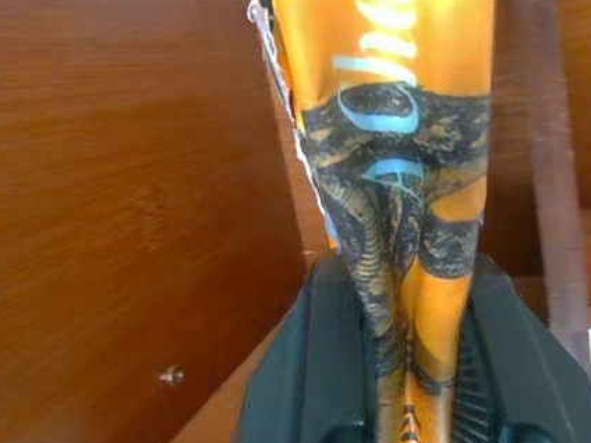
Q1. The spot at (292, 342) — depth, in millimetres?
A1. It's about 68 mm away.

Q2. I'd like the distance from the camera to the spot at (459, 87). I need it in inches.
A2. Looks like 2.3 in.

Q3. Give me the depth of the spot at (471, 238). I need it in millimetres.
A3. 64 mm, roughly.

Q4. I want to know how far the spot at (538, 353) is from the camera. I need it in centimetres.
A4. Somewhere near 6.5 cm.

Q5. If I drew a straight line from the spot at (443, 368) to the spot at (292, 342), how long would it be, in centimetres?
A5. Estimated: 2.0 cm.

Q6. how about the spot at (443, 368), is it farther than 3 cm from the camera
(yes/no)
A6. Yes.

